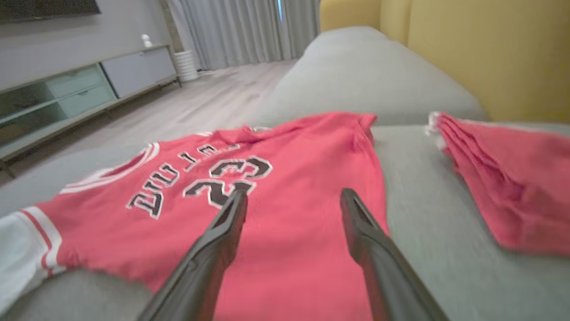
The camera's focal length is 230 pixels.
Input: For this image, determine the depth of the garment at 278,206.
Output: 7.8 inches.
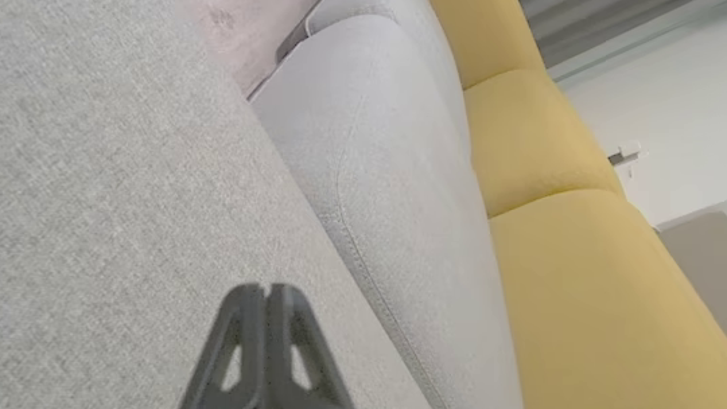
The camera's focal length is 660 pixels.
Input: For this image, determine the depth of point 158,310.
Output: 8.1 inches.
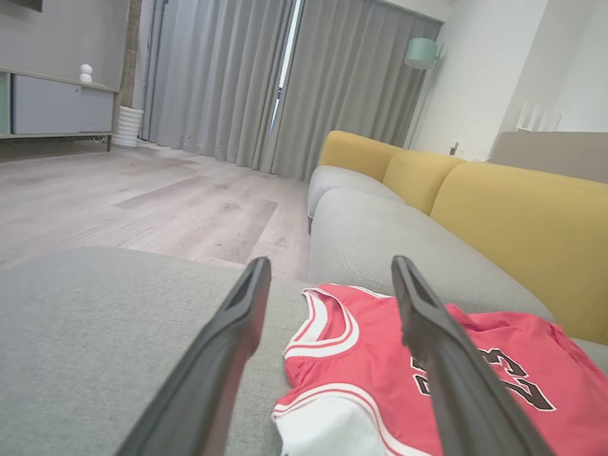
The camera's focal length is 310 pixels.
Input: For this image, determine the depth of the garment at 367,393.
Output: 8.9 inches.
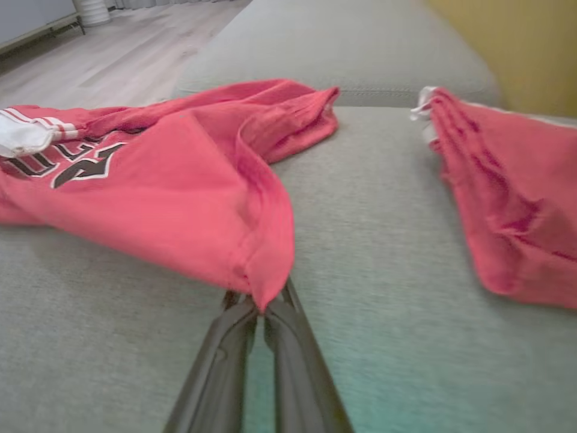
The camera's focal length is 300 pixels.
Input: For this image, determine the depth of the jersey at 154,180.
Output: 6.8 inches.
